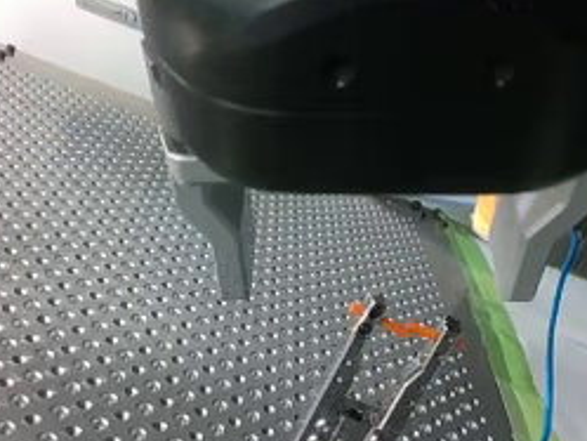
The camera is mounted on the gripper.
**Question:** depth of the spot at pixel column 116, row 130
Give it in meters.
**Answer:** Estimated at 0.724 m.

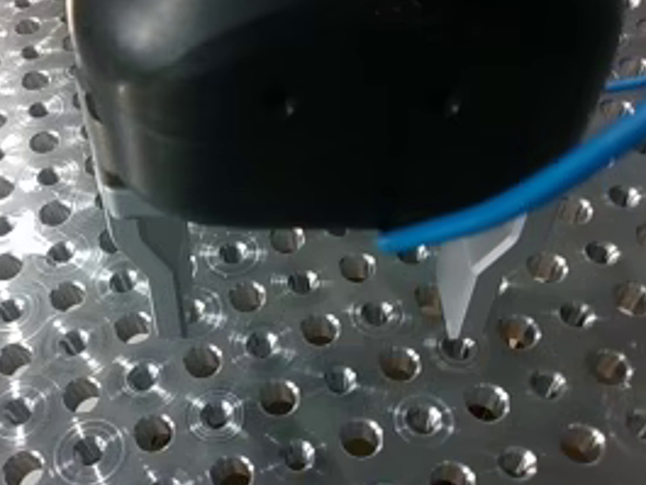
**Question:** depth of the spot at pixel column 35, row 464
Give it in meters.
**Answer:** Estimated at 0.155 m.

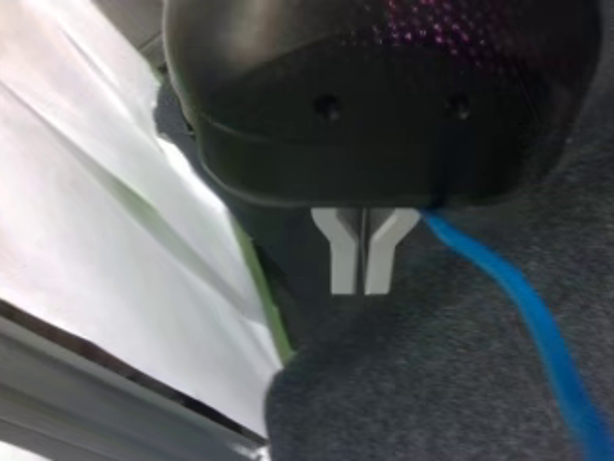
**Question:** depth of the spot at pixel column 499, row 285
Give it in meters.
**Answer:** Estimated at 0.465 m.

